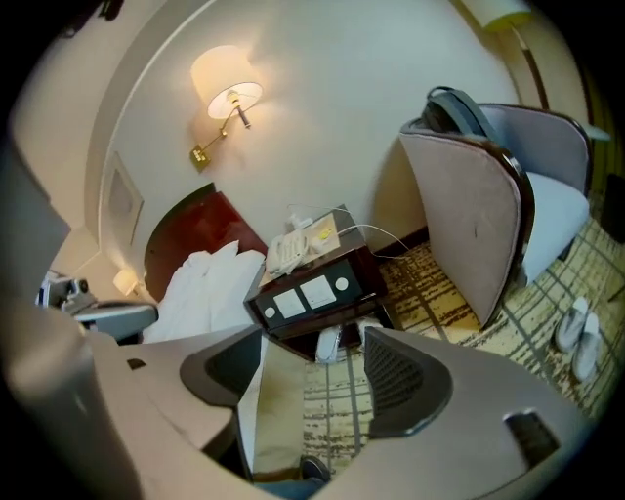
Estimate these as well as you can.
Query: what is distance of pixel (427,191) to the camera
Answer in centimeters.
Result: About 49.7 cm.
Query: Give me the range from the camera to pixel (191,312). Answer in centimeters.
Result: 40.5 cm.
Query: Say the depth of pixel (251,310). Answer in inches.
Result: 21.1 in.
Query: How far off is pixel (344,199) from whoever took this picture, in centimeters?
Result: That's 76.1 cm.
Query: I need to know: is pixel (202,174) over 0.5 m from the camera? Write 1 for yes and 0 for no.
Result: 1
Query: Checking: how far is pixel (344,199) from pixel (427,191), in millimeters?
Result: I'd say 405 mm.
